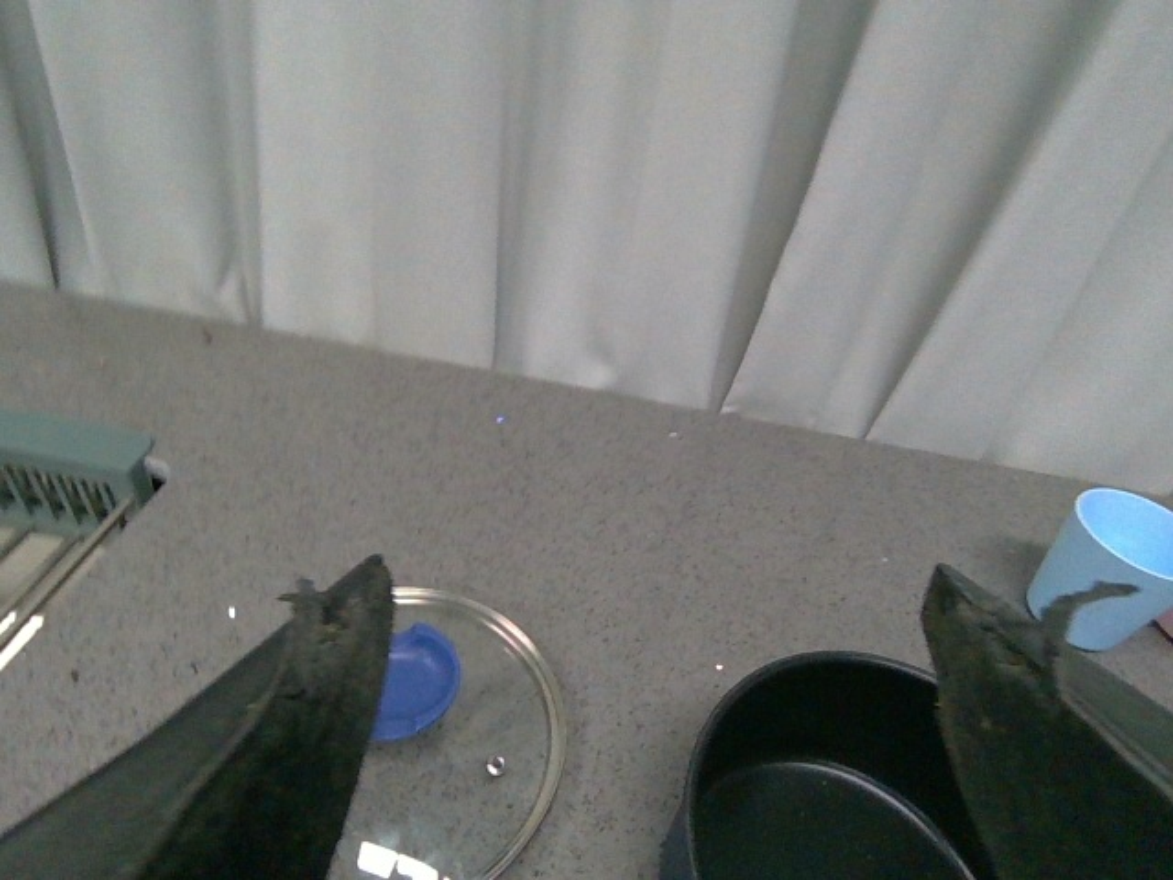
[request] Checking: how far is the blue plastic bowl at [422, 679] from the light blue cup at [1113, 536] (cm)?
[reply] 44.1 cm
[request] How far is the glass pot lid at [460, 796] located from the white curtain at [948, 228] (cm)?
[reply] 48.1 cm
